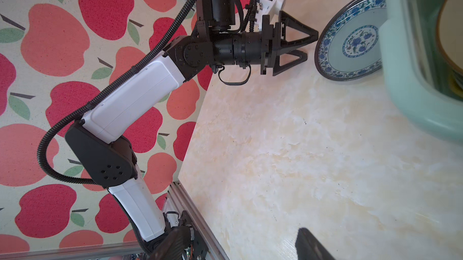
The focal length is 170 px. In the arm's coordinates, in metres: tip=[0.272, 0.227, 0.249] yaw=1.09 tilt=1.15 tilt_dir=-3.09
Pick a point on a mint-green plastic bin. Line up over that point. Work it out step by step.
Mint-green plastic bin: pixel (417, 69)
Where the gripper would land: (362, 229)
Gap right in the picture: about 0.094 m
Gap up in the picture: about 0.074 m
Picture right, in the arm's axes = (cos(yaw), sin(yaw)) = (cos(1.09), sin(1.09)) = (0.462, 0.887)
Picture up, in the arm's axes = (-sin(yaw), cos(yaw)) = (-0.887, 0.462)
Move = gap right * picture right + gap up * picture up = 0.094 * (0.462, 0.887) + 0.074 * (-0.887, 0.462) = (-0.022, 0.118) m
Target = tip + move = (0.272, 0.227) + (-0.022, 0.118) = (0.250, 0.345) m
Length of the move = sqrt((-0.022)^2 + 0.118^2) = 0.120 m
Lined up already (within 0.02 m)? 0.120 >= 0.02, so no
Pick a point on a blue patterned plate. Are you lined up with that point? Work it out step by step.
Blue patterned plate: pixel (347, 55)
Where the gripper would land: (362, 229)
Gap right in the picture: about 0.051 m, ignoring height (the point only appears left of the landing spot because of the viewpoint)
Gap up in the picture: about 0.269 m
Picture right, in the arm's axes = (cos(yaw), sin(yaw)) = (cos(1.09), sin(1.09)) = (0.462, 0.887)
Picture up, in the arm's axes = (-sin(yaw), cos(yaw)) = (-0.887, 0.462)
Move = gap right * picture right + gap up * picture up = 0.051 * (0.462, 0.887) + 0.269 * (-0.887, 0.462) = (-0.215, 0.170) m
Target = tip + move = (0.272, 0.227) + (-0.215, 0.170) = (0.057, 0.397) m
Length of the move = sqrt((-0.215)^2 + 0.170^2) = 0.274 m
Lined up (within 0.02 m)? 0.274 >= 0.02, so no
